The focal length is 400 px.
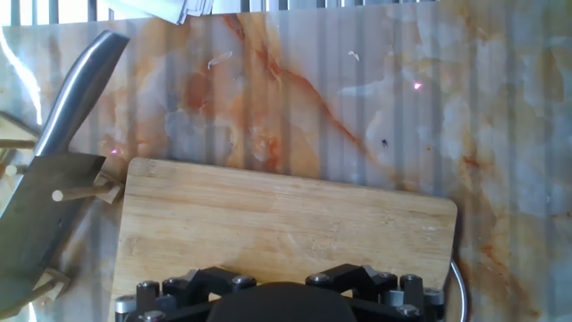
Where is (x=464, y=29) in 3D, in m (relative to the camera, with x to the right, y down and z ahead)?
(0.185, -0.136, 0.429)

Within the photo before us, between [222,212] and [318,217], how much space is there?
0.321 ft

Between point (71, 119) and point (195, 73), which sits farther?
point (195, 73)

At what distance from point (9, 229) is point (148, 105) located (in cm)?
16.7

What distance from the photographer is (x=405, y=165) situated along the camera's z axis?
0.428m

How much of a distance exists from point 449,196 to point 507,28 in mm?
188

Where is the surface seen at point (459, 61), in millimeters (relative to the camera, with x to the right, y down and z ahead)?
(181, -102, 429)

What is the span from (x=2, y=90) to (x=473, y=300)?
538 millimetres

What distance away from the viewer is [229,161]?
425mm

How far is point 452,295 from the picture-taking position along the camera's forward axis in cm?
42.4

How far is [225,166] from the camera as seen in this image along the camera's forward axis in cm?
42.4

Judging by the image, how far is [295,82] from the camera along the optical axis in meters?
0.426

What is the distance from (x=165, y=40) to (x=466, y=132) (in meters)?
0.330

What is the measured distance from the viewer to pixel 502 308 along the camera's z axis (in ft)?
1.404

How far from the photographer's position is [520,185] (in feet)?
1.408

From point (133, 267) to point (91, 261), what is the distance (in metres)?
0.052

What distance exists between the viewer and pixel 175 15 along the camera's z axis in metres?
0.421

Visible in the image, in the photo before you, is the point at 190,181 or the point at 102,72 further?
the point at 190,181

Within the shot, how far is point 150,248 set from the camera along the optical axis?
0.406 metres

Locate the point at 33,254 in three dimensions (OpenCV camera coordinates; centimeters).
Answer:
(-23.8, 9.0, 37.8)

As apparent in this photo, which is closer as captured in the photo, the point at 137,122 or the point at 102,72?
the point at 102,72
